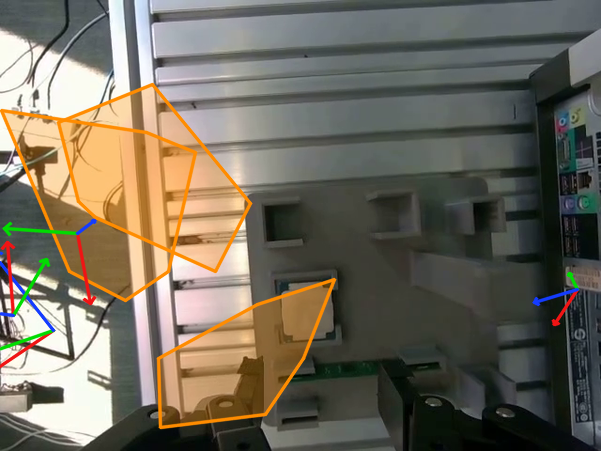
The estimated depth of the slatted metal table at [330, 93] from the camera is three hundred thirty-two millimetres.
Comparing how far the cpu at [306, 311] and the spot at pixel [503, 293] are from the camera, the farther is the cpu at [306, 311].
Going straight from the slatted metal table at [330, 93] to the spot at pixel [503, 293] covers two hundred twenty-four millimetres.
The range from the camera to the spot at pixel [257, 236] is three hundred twenty-five millimetres.
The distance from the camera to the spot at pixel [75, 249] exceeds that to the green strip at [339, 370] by eight hundred twenty-seven millimetres.
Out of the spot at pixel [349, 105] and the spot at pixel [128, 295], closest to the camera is the spot at pixel [349, 105].
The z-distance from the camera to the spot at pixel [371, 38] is three hundred thirty-two millimetres.
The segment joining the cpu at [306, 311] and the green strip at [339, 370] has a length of fifty-nine millimetres.
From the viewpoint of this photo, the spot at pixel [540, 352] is three hundred forty-three millimetres away.
